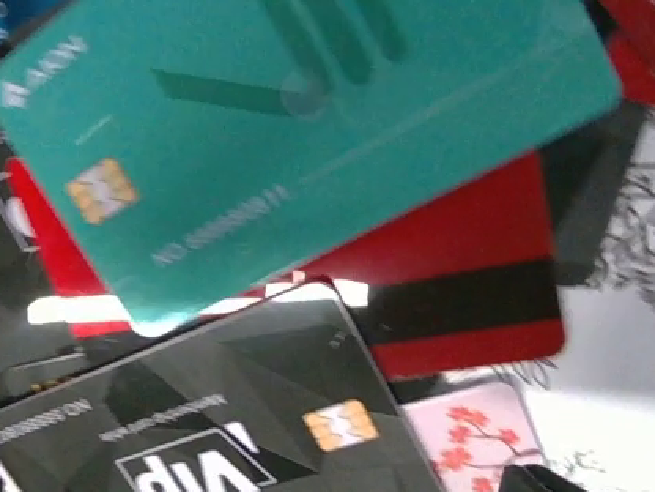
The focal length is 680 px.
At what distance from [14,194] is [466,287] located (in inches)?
3.17

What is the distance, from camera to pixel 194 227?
11.3cm

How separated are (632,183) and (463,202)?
0.075 feet

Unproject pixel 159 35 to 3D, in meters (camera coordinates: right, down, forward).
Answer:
(-0.026, -0.033, 0.103)

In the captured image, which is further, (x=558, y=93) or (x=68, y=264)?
(x=68, y=264)

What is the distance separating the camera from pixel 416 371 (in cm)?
11.8

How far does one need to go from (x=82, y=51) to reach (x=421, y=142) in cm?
5.5

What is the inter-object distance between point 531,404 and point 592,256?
0.090ft

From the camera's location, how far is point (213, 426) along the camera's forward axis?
0.414 ft

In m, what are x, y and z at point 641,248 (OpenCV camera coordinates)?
(0.045, 0.000, 0.107)

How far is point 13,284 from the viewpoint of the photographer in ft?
0.407

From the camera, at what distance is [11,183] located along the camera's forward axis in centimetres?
11.6

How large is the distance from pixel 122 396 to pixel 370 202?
0.204ft

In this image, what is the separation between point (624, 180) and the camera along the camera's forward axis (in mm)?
103

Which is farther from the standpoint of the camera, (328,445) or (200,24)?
(328,445)

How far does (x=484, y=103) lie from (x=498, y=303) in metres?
0.032

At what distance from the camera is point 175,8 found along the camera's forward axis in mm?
101

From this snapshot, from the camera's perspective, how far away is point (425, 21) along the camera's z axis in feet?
0.320

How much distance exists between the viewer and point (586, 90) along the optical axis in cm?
9.8

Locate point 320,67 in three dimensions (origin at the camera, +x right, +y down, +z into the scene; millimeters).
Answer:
(-1, -26, 102)

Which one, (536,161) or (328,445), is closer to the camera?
(536,161)
